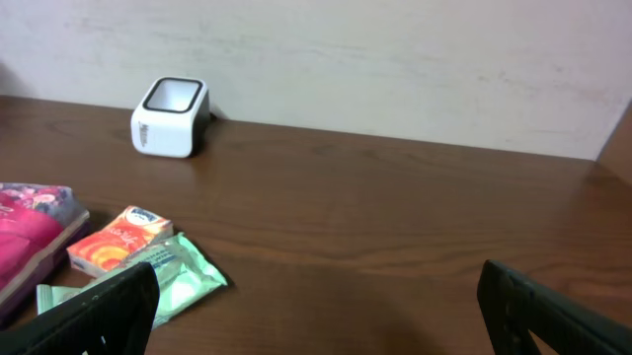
What is the distance that the fingertips are from the green packet? Round it.
Answer:
19cm.
Which direction and how far sideways to align the fingertips with the orange-and-white Kleenex tissue pack? Round it.
Answer:
Left 16cm.
What's the distance from my viewpoint to the orange-and-white Kleenex tissue pack? Round it.
Answer:
30cm.
